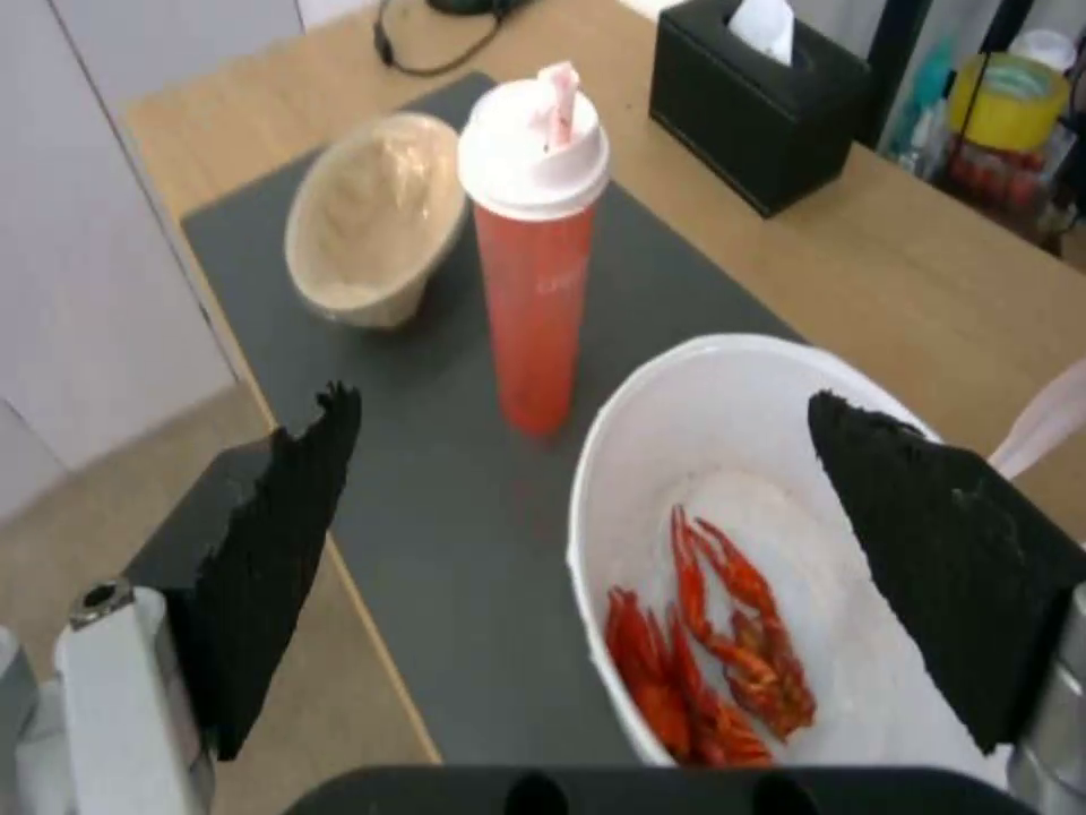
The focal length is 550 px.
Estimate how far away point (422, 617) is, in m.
0.374
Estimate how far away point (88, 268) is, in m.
1.145
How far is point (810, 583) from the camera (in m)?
0.381
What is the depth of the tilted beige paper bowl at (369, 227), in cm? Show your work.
True span ≈ 21.3 cm
Edges: (321, 314), (432, 116)
Apparent span = √((432 - 321)² + (314 - 116)²) = 227 px
Distance from the camera = focal length · true span / apparent span = 550 · 21.3 / 227 = 51.6 cm
